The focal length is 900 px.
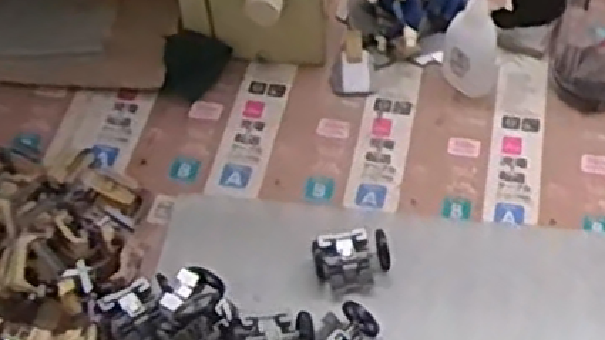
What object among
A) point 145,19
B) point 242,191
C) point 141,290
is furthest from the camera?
point 145,19

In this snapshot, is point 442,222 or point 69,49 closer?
point 442,222

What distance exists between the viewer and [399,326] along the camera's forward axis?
0.549 metres

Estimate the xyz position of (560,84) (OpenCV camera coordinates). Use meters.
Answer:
(0.192, -0.064, 0.660)

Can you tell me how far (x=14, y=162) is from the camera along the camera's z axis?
63.5cm

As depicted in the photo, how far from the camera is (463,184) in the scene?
62.0 centimetres

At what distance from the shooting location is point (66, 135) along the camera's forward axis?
0.663m

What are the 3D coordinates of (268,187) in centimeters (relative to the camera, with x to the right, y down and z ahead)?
(-2.3, 1.2, 62.7)

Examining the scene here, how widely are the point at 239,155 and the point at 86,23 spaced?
0.168 meters

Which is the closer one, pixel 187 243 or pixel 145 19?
pixel 187 243

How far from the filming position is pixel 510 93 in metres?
0.670

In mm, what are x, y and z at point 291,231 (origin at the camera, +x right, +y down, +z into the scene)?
(-7, 41, 600)

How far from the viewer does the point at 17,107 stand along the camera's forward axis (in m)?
0.680

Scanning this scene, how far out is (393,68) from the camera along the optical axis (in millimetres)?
689

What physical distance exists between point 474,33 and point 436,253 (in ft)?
0.542

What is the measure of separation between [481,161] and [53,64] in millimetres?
327

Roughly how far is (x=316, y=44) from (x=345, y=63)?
0.085 feet

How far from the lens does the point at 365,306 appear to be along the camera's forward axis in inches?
21.68

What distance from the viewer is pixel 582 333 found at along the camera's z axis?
544 mm

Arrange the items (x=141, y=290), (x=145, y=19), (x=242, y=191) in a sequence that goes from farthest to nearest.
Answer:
(x=145, y=19) > (x=242, y=191) > (x=141, y=290)

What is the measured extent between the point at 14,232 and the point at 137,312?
86 millimetres

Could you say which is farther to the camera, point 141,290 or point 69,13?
point 69,13

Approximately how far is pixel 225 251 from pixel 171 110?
13.5 centimetres
